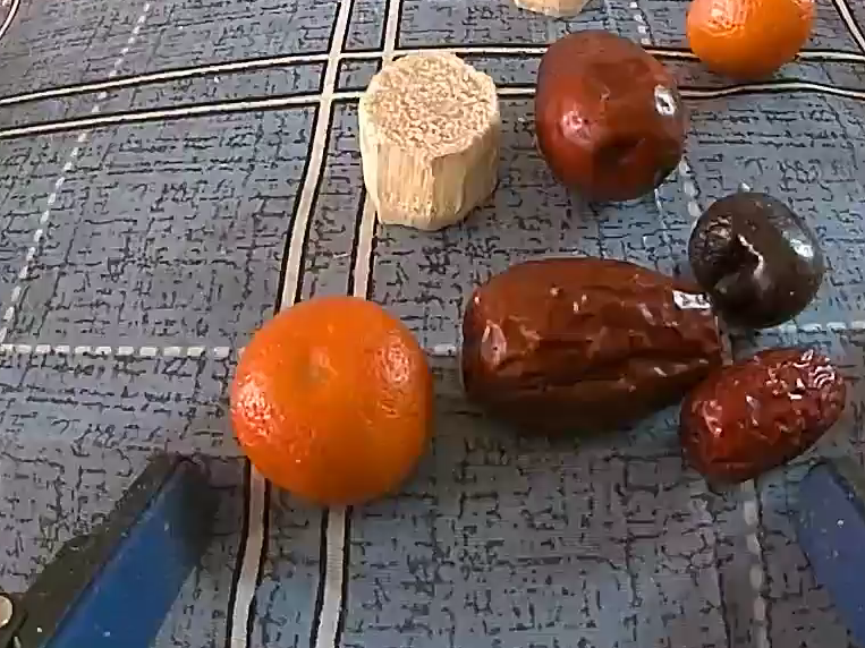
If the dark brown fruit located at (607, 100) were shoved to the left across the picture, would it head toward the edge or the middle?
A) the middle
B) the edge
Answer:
A) the middle
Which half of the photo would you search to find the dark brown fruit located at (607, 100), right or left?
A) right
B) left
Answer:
A) right
